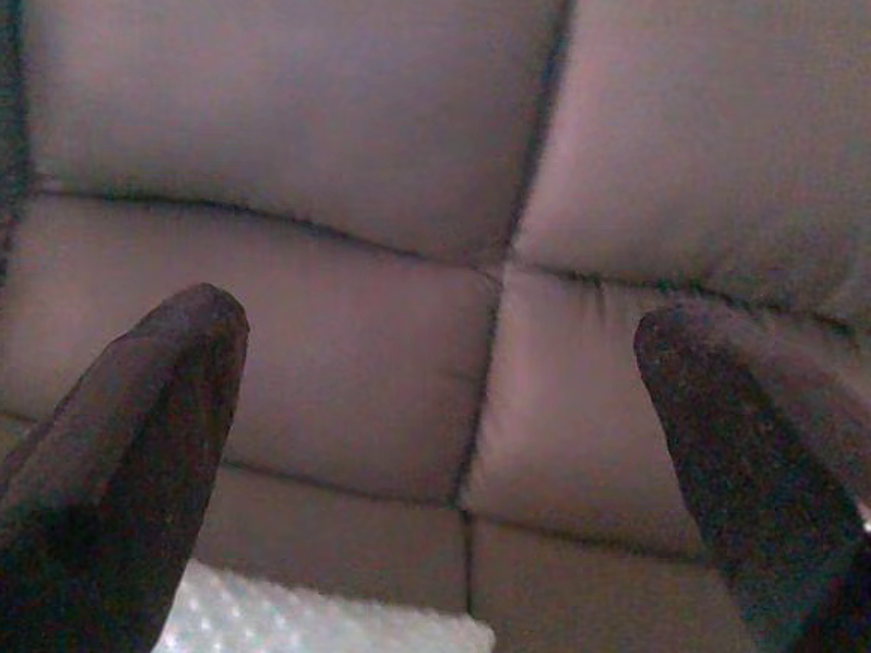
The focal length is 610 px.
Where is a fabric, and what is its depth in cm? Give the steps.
Location: (362, 98)
Edges: (30, 97), (538, 97)
Size in the image = 538 - 30 = 508 px
Physical size ≈ 50.1 cm
Depth = focal length × physical size / size in the image = 610 × 50.1 / 508 = 60.2 cm
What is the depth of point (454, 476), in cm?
63.0
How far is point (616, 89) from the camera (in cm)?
54.8
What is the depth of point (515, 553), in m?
0.60
